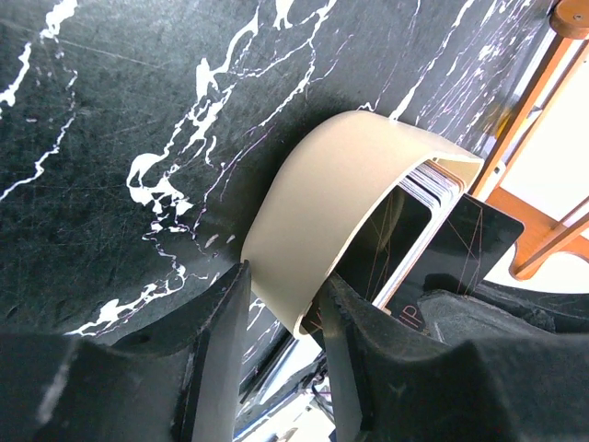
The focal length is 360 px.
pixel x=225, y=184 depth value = 12.9cm
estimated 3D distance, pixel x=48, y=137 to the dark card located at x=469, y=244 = 14.7cm
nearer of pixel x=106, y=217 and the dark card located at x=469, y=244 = Pixel x=106, y=217
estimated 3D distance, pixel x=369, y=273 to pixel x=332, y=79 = 7.6cm
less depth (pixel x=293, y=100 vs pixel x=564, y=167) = Pixel x=293, y=100
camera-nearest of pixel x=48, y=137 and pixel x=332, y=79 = Pixel x=48, y=137
